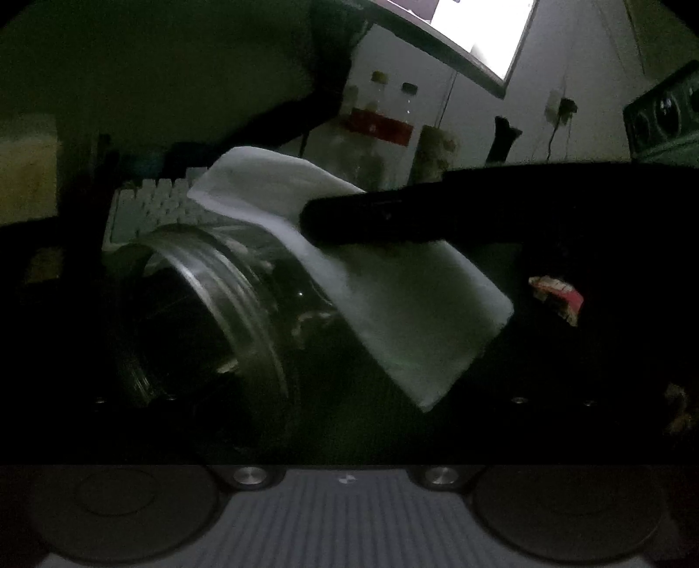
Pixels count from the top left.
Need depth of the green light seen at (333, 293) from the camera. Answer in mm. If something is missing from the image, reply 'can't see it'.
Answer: can't see it
Which is the closer of the two, the point at (104, 244) or the red-and-white wrapper? If something is missing from the image, reply 'can't see it'.
Answer: The point at (104, 244).
which one is more distant the tissue seen at (393, 306) or the point at (269, 528)
If something is missing from the image, reply 'can't see it'.
Answer: The tissue seen at (393, 306) is further away.
